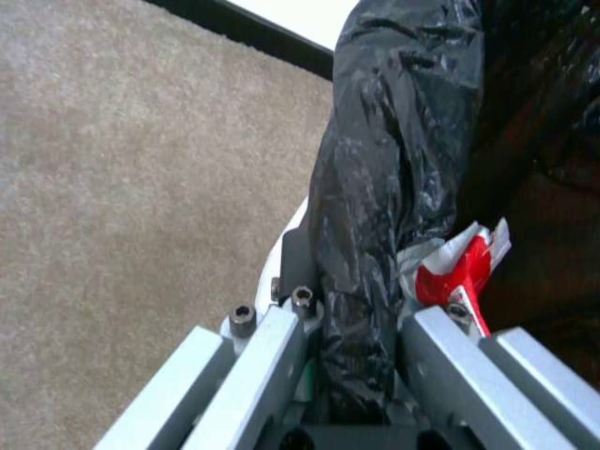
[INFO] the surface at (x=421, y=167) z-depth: 9.6cm.
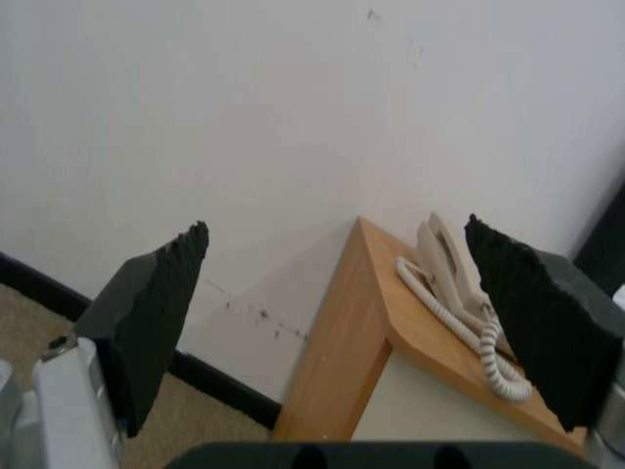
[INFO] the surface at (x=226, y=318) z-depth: 72.3cm.
